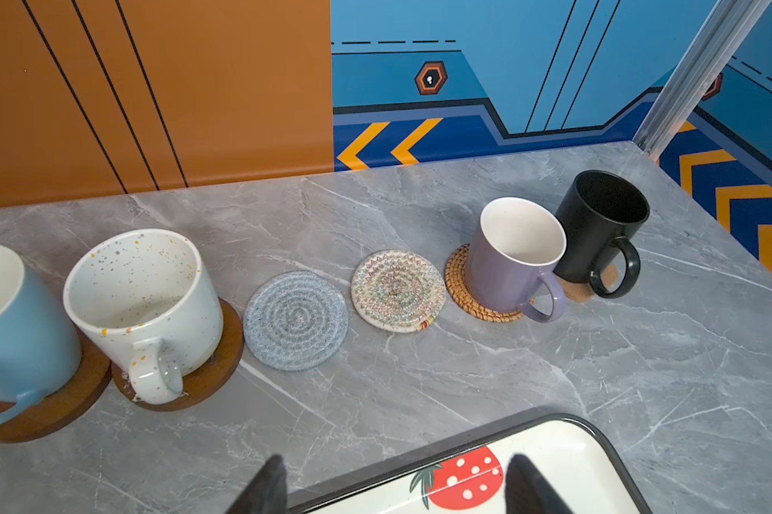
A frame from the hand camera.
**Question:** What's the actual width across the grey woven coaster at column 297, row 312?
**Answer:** About 10.1 cm.

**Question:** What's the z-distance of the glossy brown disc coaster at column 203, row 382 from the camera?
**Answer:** Its depth is about 33.4 cm.

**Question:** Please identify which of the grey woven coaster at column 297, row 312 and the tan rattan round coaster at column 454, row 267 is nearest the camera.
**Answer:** The grey woven coaster is the nearer one.

